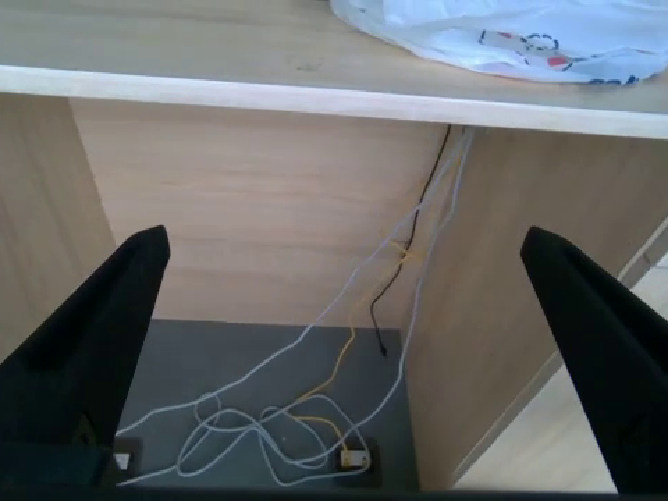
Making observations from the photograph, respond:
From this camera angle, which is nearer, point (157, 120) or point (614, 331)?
point (614, 331)

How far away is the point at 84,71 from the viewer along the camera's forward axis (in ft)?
0.98

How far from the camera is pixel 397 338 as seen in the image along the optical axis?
1.29 metres

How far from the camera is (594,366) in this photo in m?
0.10

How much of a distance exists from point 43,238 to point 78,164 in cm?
17.3

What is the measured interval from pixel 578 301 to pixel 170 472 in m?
1.11

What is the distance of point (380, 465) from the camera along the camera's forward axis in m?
1.07

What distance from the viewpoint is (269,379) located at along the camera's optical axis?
3.860ft

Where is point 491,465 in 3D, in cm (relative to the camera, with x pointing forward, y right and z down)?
(79.5, 26.8, 36.6)

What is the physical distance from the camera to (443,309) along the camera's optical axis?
974 millimetres

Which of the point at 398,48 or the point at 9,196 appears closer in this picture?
the point at 398,48

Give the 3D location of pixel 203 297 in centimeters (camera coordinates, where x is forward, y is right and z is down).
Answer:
(120.3, -33.9, 12.3)

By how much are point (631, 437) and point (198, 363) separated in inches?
47.18

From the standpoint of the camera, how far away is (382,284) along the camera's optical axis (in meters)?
1.17

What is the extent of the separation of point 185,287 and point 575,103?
1.02 m

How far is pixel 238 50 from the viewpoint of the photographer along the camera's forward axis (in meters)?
0.34

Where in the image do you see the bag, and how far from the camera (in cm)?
[539,34], 32.7 cm

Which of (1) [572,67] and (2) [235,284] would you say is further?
(2) [235,284]
